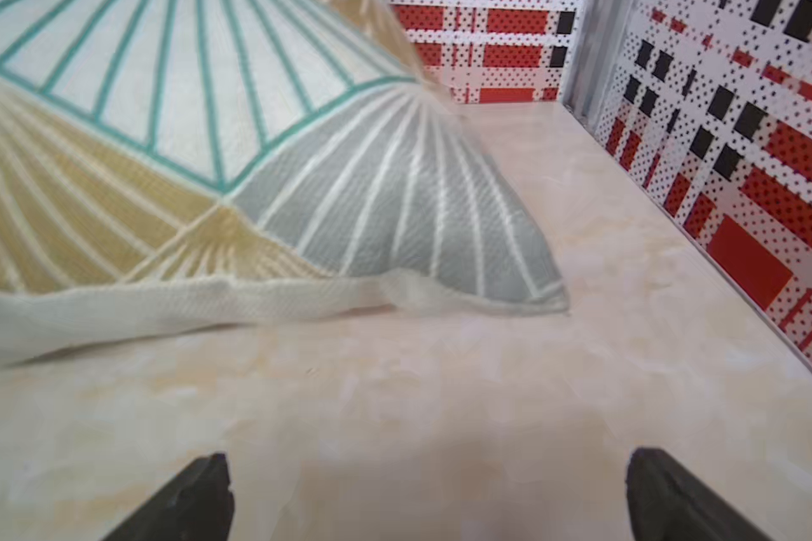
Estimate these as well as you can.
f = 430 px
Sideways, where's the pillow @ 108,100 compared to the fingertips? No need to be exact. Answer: 87 millimetres left
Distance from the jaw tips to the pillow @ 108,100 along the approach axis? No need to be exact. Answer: 57 millimetres
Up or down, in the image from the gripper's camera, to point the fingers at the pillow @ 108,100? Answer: up
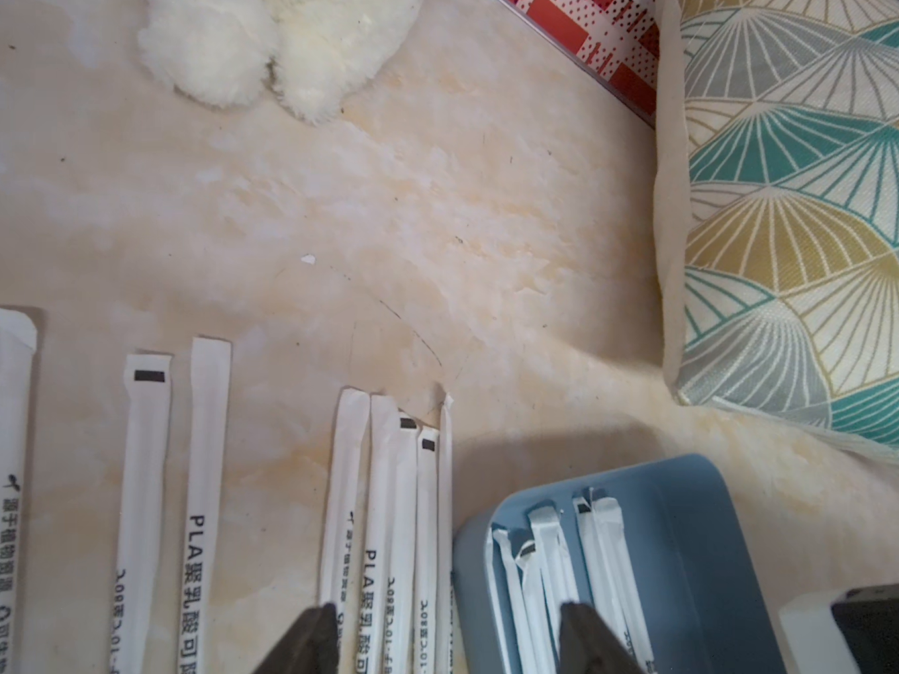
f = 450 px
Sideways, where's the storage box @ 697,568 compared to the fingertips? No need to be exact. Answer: 160 millimetres right
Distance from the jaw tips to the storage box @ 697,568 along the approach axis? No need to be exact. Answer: 139 millimetres
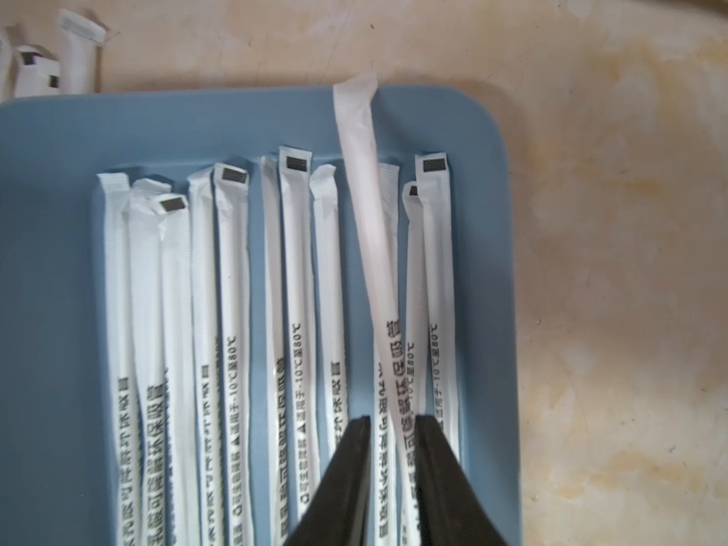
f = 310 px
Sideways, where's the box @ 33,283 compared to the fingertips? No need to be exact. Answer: 140 millimetres left
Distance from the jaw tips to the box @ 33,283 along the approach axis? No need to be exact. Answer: 41 millimetres
